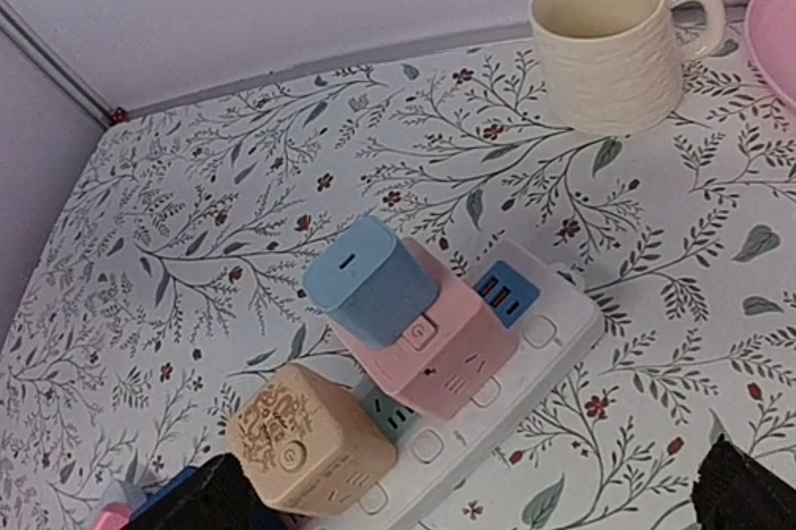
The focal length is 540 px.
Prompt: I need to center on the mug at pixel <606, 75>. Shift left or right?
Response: The mug at pixel <606, 75>? right.

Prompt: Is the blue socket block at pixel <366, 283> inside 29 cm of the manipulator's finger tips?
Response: yes

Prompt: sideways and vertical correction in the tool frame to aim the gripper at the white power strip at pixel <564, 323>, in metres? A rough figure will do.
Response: It's 0.05 m right and 0.08 m down.

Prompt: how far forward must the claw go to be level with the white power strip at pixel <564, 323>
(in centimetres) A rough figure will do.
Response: 16 cm forward.

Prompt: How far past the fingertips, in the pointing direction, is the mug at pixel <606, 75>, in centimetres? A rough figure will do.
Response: Approx. 25 cm.

